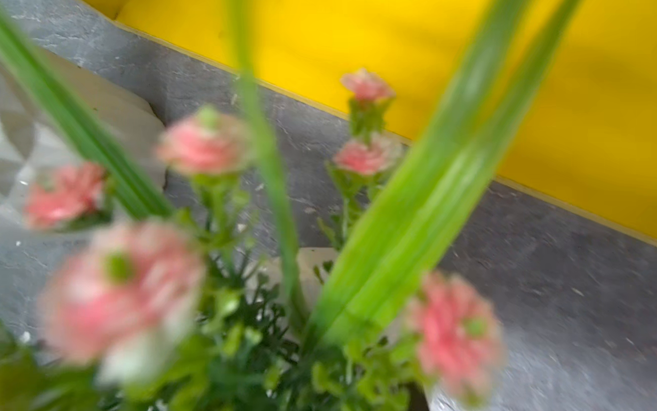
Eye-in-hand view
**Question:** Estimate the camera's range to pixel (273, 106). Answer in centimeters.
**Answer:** About 20.1 centimeters.

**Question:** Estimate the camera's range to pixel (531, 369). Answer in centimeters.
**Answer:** About 14.4 centimeters.

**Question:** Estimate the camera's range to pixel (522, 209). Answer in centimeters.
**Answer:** About 15.1 centimeters.

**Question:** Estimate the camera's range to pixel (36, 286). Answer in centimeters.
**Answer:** About 24.6 centimeters.

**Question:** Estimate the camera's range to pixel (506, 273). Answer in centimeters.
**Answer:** About 15.1 centimeters.

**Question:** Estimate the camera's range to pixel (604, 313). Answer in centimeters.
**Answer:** About 13.6 centimeters.

